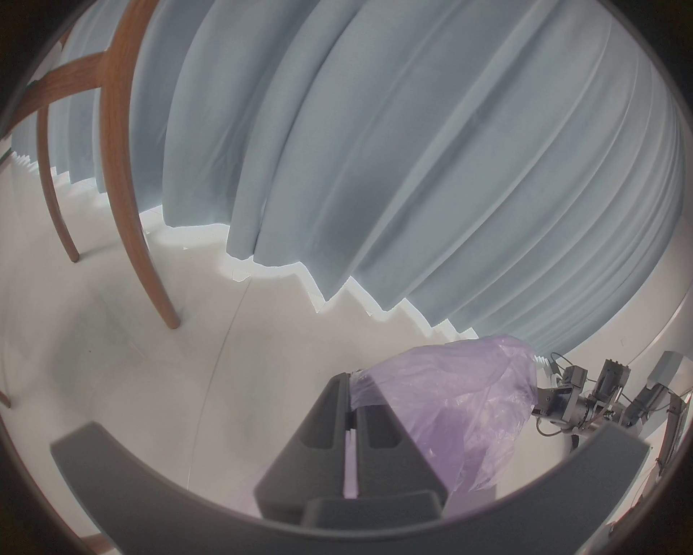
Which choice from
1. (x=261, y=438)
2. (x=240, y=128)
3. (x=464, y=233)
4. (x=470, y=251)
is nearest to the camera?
(x=261, y=438)

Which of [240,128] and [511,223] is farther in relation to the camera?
[511,223]

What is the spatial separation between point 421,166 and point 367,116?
13.9 centimetres

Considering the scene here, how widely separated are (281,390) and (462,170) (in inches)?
22.42

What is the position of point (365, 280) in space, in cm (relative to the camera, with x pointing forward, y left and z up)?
(55.7, -5.7, -0.6)

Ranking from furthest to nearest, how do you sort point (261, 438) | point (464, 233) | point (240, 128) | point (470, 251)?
point (470, 251) → point (464, 233) → point (240, 128) → point (261, 438)

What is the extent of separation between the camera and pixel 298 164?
0.915ft

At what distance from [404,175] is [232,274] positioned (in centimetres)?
41.8

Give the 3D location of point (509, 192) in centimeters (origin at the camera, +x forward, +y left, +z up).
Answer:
(28.6, -34.0, 17.9)

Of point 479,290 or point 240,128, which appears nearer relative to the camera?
point 240,128

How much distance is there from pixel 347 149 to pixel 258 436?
1.731 feet

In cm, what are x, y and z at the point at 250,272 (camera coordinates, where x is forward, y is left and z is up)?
(43.4, 23.7, 1.5)

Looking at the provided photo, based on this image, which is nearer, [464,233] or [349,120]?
[349,120]

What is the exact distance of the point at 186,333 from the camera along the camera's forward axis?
0.273 metres

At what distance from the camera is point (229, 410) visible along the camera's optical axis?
23.8cm

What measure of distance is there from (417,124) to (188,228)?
1.885ft

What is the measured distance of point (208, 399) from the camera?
0.231 m

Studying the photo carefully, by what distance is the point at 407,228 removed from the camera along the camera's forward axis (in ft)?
1.430

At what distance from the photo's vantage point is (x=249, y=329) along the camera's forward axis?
349 millimetres

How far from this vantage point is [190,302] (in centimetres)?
31.1

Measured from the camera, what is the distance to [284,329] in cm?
39.0

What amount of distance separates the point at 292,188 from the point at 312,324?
30.0cm

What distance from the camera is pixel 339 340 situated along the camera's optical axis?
1.448 ft
